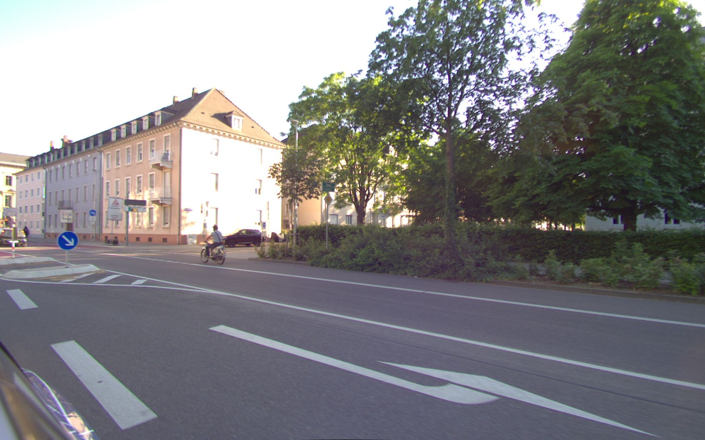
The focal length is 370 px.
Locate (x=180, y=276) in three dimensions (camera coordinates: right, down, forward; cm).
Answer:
(-518, 175, 1140)

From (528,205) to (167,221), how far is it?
31878 mm

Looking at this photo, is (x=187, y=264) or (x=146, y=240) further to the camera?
(x=146, y=240)

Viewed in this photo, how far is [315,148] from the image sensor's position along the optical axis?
111ft

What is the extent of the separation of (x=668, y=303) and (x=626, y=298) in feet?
2.39

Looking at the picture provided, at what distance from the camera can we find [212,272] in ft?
41.8

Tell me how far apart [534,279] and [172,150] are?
3417cm

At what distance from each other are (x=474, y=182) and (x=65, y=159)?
202ft

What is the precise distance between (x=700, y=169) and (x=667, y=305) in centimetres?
1198

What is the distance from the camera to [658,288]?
8952 mm

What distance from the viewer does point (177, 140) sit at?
34.7 m

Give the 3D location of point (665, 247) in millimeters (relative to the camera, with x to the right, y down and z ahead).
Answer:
(11296, 1000, 12998)

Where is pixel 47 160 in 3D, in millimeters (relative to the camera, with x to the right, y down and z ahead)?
(-50088, -9430, 61229)

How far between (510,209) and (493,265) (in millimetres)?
8060

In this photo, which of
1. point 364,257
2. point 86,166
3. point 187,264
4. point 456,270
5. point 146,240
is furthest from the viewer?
point 86,166

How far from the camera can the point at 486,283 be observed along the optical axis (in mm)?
10773

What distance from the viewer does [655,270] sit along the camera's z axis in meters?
9.14

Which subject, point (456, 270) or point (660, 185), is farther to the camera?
point (660, 185)

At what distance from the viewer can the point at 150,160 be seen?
35.5 meters

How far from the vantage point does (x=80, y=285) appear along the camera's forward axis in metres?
9.26

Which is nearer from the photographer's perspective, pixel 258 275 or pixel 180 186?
pixel 258 275

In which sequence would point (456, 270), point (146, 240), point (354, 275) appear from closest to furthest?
point (456, 270) → point (354, 275) → point (146, 240)

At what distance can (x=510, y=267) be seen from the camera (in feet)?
38.9
